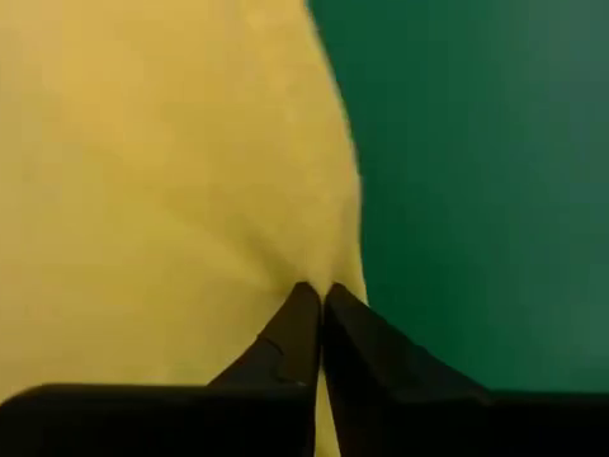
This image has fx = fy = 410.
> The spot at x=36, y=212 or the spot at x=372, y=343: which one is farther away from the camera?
spot at x=36, y=212
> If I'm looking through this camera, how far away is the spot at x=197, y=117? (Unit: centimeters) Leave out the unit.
11.4
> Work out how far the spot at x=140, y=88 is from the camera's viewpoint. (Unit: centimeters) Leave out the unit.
11.1
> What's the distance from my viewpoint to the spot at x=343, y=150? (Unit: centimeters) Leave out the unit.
12.2
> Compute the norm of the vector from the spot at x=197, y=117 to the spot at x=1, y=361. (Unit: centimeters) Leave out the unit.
9.1
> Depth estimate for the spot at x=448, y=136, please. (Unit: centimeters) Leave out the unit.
12.8
